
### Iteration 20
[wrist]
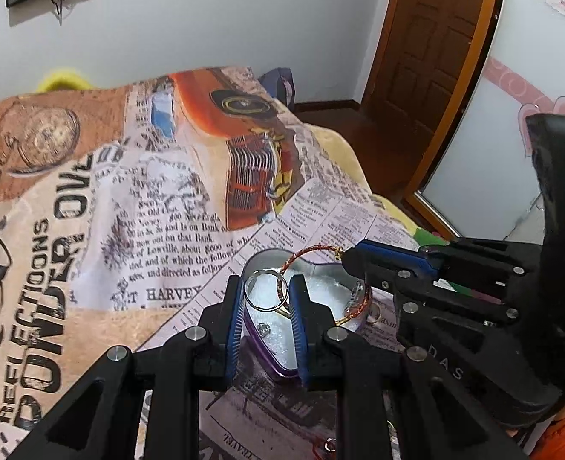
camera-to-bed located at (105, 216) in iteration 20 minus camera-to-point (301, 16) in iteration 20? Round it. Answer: Around -96 cm.
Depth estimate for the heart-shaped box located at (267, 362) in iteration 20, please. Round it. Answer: Around 15 cm.

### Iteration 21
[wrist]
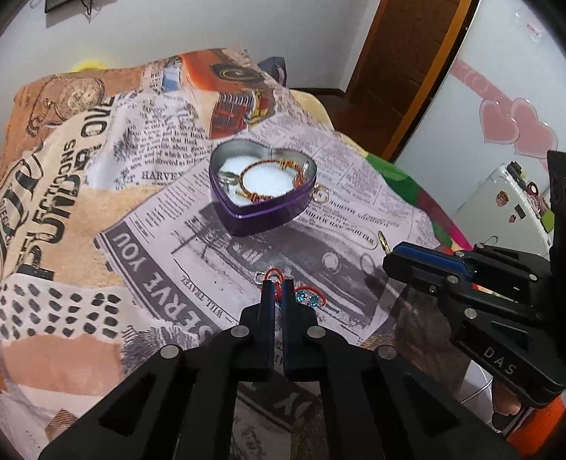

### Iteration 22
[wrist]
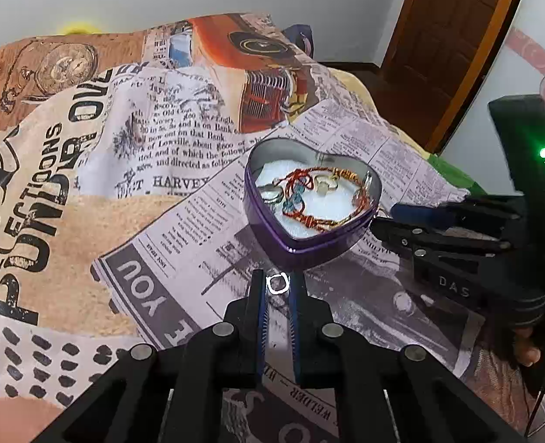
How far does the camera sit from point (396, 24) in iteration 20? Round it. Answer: Around 130 cm.
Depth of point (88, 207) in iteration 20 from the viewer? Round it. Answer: Around 21 cm.
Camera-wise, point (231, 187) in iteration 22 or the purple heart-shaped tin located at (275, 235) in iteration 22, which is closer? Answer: The purple heart-shaped tin located at (275, 235) in iteration 22.
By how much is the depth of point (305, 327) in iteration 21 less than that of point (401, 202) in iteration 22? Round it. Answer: 13 cm.
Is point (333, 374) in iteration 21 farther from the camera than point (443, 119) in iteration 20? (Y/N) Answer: N.
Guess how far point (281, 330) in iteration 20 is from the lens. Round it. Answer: Around 17 cm.
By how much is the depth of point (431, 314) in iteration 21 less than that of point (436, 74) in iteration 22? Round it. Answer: 119 cm.
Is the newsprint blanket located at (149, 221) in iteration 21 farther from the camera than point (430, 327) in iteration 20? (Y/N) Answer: Y.
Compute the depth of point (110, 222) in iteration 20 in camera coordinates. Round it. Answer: Around 20 cm.
